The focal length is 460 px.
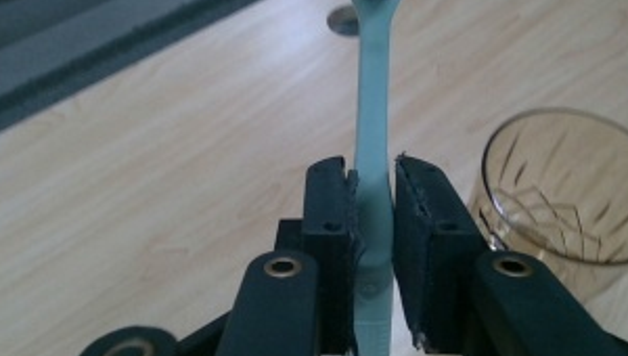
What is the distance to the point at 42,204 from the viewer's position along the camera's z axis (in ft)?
1.047

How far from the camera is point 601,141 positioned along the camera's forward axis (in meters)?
0.206

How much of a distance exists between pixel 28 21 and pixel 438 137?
1.551 metres

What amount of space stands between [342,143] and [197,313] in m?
0.151

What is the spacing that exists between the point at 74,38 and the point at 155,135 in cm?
124.0

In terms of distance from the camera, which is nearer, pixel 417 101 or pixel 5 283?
pixel 5 283

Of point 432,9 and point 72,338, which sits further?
point 432,9

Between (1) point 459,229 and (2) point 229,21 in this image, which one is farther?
(2) point 229,21

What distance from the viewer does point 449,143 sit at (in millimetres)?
325

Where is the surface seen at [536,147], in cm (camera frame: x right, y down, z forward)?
(11.1, -1.5, 22.3)

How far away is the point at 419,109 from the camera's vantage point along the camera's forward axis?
0.345 metres

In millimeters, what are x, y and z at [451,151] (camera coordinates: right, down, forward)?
(98, -19, 321)

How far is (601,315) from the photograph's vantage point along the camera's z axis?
0.249 m

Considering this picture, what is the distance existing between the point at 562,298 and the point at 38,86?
1.485 m

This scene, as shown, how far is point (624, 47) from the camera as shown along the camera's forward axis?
14.42 inches

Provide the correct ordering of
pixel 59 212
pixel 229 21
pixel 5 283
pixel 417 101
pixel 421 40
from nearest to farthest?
pixel 5 283 → pixel 59 212 → pixel 417 101 → pixel 421 40 → pixel 229 21

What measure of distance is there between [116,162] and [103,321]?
0.119 m

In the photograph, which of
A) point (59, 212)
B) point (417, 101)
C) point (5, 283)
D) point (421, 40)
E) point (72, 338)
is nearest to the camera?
point (72, 338)

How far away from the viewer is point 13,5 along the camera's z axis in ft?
4.897

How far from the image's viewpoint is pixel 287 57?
1.275 ft

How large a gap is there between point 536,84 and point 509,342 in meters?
0.341

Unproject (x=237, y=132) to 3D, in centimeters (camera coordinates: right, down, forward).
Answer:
(-5.7, -3.4, 34.4)

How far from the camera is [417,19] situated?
1.332 feet
